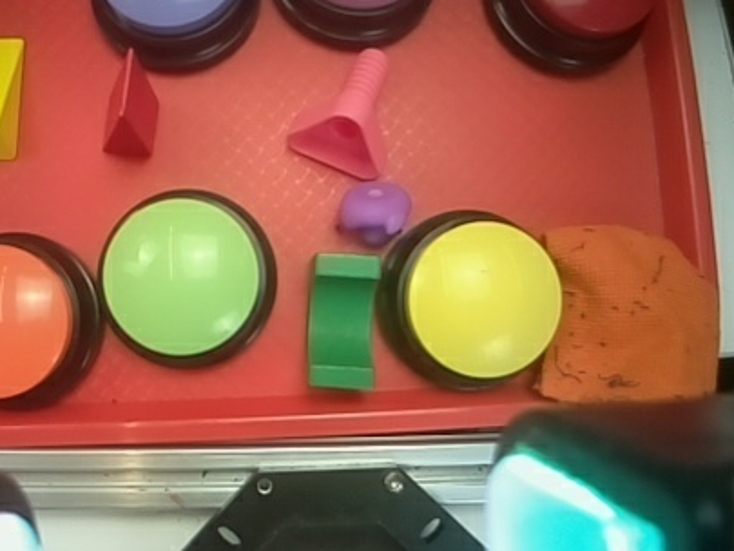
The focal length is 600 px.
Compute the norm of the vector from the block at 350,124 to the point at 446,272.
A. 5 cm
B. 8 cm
B. 8 cm
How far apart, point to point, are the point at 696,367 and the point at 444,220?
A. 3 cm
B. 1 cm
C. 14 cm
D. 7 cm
C. 14 cm
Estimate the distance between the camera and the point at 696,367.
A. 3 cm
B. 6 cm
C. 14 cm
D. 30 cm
D. 30 cm
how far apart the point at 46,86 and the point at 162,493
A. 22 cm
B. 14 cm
A. 22 cm
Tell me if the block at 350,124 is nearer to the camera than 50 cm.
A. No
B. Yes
B. Yes
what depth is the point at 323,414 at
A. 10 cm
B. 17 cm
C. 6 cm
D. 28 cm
D. 28 cm
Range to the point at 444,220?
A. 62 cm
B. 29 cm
B. 29 cm
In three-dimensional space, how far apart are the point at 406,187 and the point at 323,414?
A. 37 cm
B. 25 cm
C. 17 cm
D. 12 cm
D. 12 cm
